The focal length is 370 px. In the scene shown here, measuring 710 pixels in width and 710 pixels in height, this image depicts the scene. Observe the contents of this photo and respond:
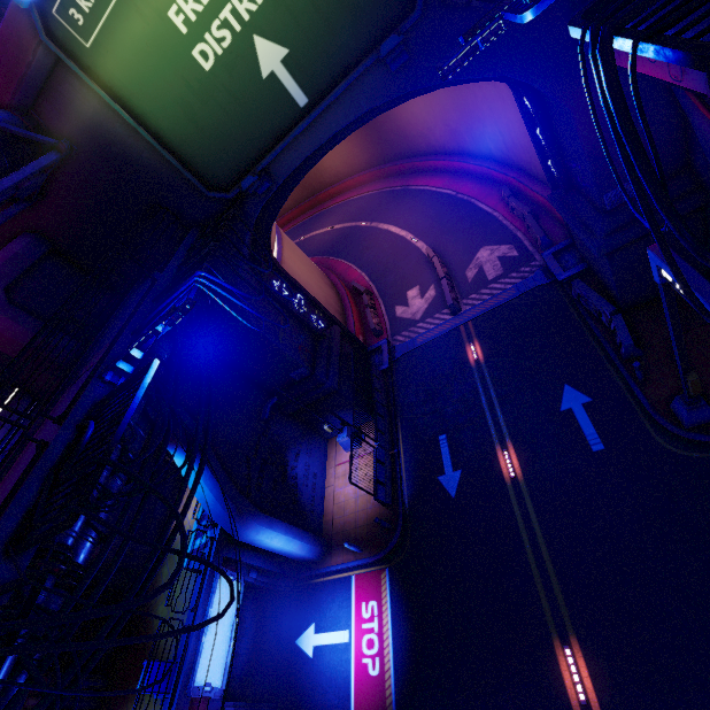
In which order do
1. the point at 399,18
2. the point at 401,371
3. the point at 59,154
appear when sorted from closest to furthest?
the point at 399,18 < the point at 59,154 < the point at 401,371

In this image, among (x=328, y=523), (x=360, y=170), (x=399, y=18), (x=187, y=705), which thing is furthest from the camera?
(x=360, y=170)

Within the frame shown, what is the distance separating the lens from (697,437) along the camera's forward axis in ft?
36.5

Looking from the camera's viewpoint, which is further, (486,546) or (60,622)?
(486,546)

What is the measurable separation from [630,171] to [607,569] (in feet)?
39.4

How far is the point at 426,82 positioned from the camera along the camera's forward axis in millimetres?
9769

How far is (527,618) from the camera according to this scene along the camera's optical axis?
37.5 ft

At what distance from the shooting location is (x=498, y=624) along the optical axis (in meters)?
11.8

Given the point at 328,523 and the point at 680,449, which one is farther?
the point at 328,523

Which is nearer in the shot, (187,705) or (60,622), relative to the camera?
(60,622)

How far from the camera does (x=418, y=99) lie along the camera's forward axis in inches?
1089

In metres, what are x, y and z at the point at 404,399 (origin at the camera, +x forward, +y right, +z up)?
(19.93, 2.69, -2.38)

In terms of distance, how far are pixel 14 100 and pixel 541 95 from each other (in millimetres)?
15476

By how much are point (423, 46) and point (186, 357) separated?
1391 centimetres

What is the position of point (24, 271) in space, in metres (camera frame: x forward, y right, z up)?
(12.31, -11.13, 2.81)

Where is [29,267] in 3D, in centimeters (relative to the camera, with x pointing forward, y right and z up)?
(1240, -1105, 299)

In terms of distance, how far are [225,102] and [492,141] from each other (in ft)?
64.9

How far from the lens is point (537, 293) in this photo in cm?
1829

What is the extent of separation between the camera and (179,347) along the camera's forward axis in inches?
448

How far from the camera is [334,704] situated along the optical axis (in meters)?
13.5

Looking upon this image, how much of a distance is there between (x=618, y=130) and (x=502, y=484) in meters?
13.4

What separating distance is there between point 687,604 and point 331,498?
13639 millimetres

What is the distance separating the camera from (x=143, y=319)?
930cm
